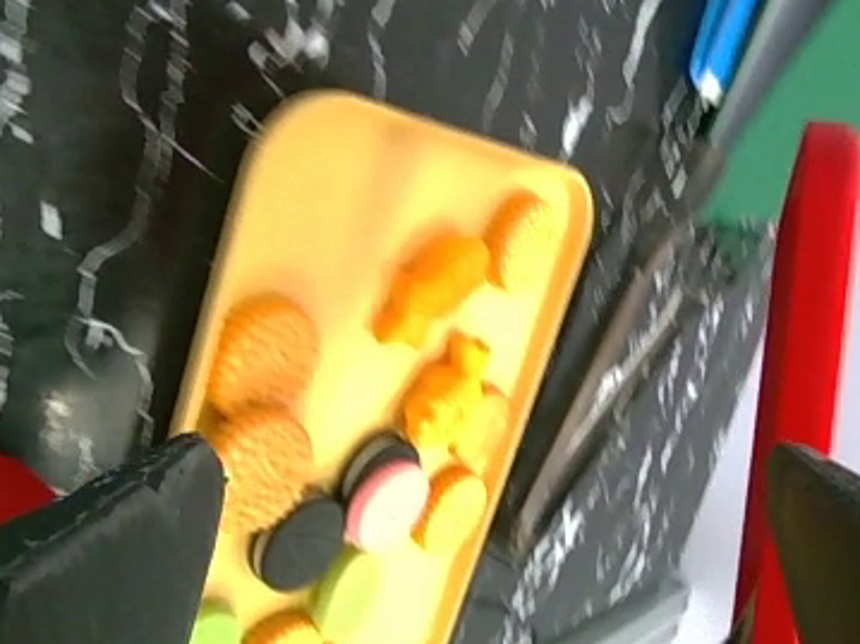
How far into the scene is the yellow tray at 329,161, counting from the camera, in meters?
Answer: 0.344
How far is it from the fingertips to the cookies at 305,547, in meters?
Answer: 0.273
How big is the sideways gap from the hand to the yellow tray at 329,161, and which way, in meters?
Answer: left by 0.065
